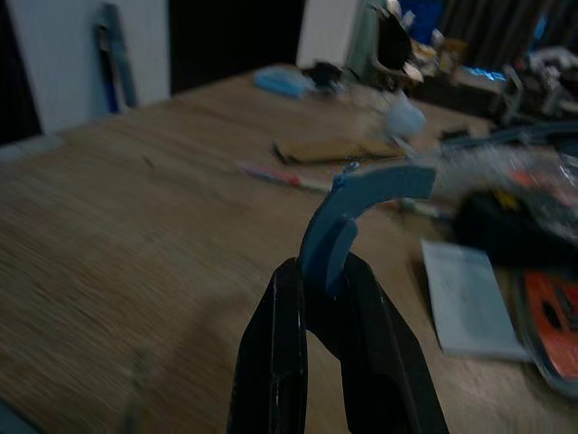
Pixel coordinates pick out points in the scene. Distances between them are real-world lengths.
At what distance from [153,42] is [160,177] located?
2.151 ft

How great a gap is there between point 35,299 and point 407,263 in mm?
226

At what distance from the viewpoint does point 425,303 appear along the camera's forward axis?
23.0cm

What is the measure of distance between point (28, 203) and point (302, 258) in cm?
24.5

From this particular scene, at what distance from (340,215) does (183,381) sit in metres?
0.126

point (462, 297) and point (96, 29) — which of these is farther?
point (96, 29)

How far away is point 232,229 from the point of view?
0.263 m

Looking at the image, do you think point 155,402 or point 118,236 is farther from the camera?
point 118,236

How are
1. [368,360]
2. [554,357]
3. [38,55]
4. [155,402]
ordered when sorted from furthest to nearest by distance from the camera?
[38,55], [554,357], [155,402], [368,360]

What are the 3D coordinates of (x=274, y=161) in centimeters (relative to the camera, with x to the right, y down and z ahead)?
(-1.5, -5.0, 36.5)

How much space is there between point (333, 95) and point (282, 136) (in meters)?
0.234

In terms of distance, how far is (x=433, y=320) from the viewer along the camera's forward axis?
21.9 cm

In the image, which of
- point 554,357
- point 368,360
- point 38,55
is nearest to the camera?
point 368,360

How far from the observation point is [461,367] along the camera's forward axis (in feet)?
0.639

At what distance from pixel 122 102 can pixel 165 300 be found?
705mm

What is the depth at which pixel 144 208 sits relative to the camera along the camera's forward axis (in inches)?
10.54

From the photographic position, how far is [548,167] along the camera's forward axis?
11.85 inches

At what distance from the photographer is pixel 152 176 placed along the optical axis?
0.305 metres

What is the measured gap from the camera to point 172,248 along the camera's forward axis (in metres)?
0.237

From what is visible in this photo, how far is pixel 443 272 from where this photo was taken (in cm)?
24.9

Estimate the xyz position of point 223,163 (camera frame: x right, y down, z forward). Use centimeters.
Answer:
(-6.1, -4.5, 34.3)

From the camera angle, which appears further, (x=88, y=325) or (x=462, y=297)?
(x=462, y=297)

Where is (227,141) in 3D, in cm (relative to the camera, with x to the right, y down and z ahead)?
(-6.5, -7.3, 38.5)
